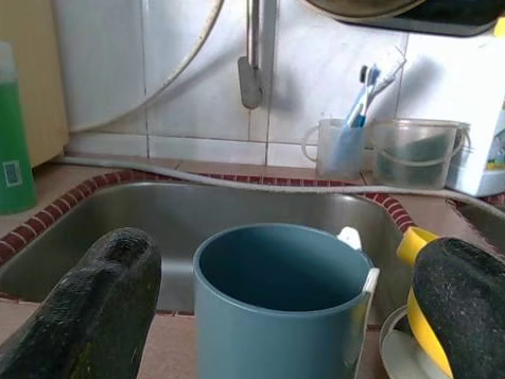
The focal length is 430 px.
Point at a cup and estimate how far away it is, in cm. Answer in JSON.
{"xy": [283, 291], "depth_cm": 24.0}
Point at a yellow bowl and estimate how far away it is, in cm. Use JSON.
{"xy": [416, 238], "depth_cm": 24.7}
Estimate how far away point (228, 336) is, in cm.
17.5
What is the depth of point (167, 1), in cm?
60.0
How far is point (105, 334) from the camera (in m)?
0.07
